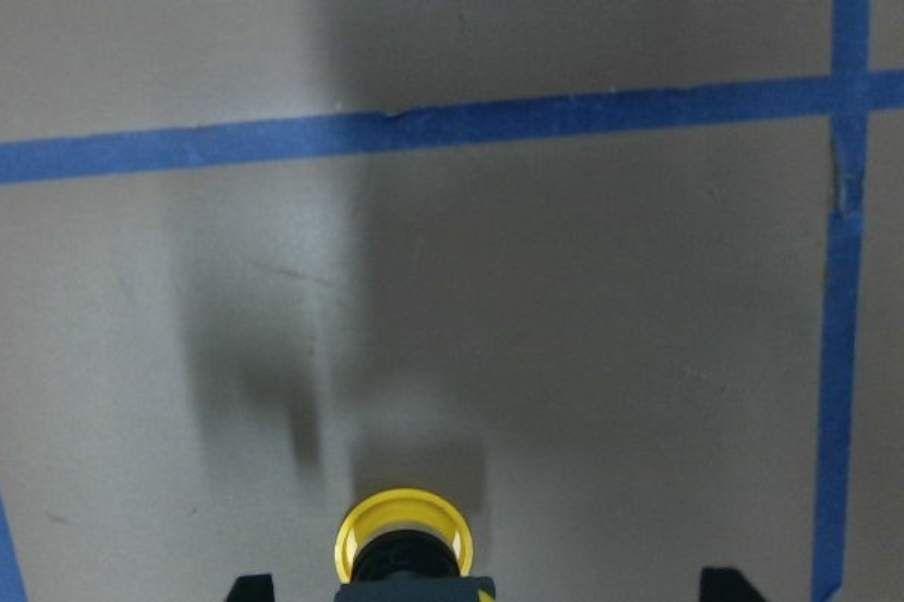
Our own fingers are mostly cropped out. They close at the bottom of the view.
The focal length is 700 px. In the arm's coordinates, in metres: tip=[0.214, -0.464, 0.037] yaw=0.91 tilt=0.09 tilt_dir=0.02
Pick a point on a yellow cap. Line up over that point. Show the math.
Yellow cap: at (391, 509)
Spot straight below the gripper: (481, 588)
Gap right in the picture ≈ -0.020 m
Gap up in the picture ≈ 0.003 m
Picture right, in the arm's axes = (cos(yaw), sin(yaw)) = (cos(0.91), sin(0.91)) = (0.614, 0.790)
Picture up, in the arm's axes = (-sin(yaw), cos(yaw)) = (-0.790, 0.614)
Move = gap right × picture right + gap up × picture up = -0.020 × (0.614, 0.790) + 0.003 × (-0.790, 0.614) = (-0.015, -0.014) m
New position = tip + move = (0.214, -0.464) + (-0.015, -0.014) = (0.199, -0.478) m
Length of the move = √((-0.015)² + (-0.014)²) = 0.021 m
Lined up before moving (within 0.02 m)? 0.021 ≥ 0.02, so no
